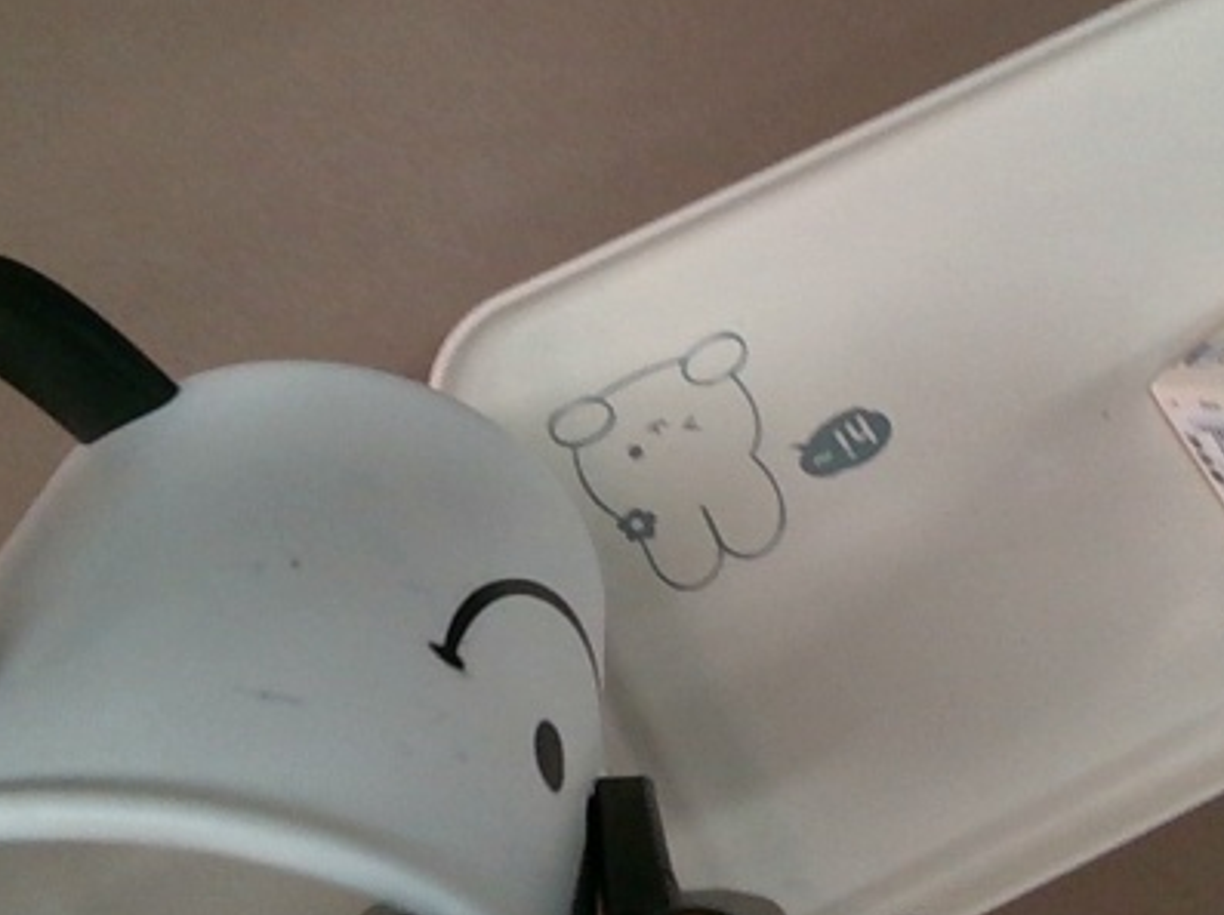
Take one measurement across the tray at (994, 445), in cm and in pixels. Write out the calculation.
Physical size ≈ 22.4 cm
Edge pixels: (894, 113), (1214, 797)
Size in the image = sqrt((1214 - 894)^2 + (797 - 113)^2) = 755 px
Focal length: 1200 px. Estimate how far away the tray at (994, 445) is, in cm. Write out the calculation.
Distance = focal length * physical size / size in the image = 1200 * 22.4 / 755 = 35.6 cm
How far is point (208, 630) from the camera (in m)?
0.121
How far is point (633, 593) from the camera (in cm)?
33.7
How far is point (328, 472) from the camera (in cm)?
14.6
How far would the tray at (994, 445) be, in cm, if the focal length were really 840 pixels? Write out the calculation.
Distance = focal length * physical size / size in the image = 840 * 22.4 / 755 = 24.9 cm
